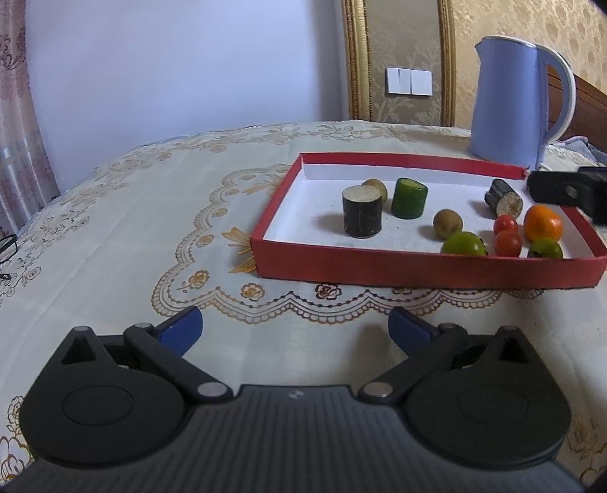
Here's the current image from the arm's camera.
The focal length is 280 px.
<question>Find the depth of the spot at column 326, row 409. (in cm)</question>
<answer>Its depth is about 5.5 centimeters.</answer>
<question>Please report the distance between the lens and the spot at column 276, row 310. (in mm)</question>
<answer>About 178 millimeters from the camera.</answer>
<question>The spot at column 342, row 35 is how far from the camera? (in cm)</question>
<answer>Maybe 71.4 centimeters.</answer>
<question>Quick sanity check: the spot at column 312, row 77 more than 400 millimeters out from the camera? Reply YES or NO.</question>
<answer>YES</answer>
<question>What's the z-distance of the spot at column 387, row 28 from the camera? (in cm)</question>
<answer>67.9 centimeters from the camera.</answer>
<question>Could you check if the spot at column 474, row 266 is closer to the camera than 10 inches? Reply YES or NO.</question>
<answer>YES</answer>
